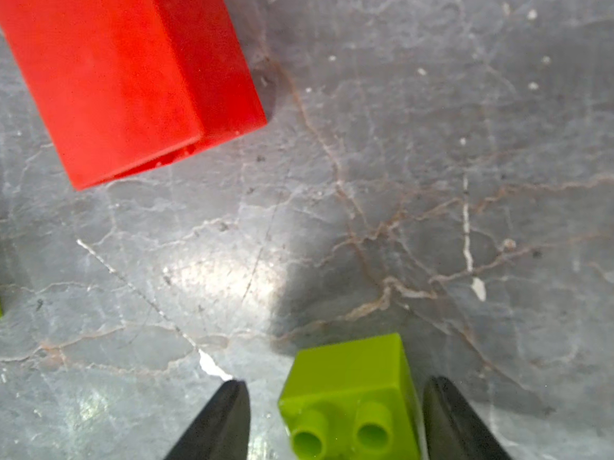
**Question:** Figure out the distance from the fingertips to the lime brick at x=352, y=422. A rough figure will do.
**Answer:** 10mm.

